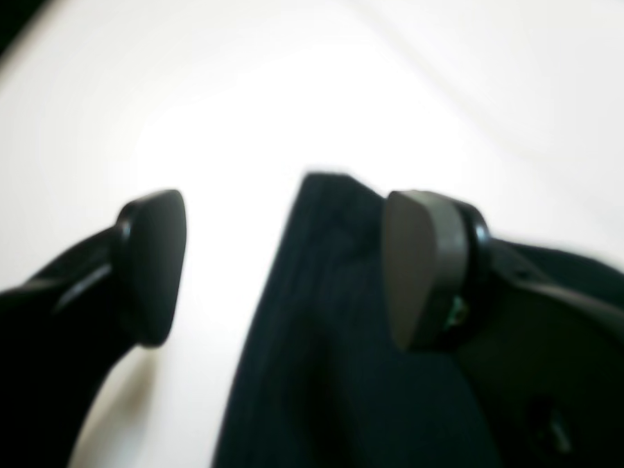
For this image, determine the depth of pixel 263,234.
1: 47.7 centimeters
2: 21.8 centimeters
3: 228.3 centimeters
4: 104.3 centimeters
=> 2
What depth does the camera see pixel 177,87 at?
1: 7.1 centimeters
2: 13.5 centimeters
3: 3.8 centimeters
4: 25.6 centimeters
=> 4
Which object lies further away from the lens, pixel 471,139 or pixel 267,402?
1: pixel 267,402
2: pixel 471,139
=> 2
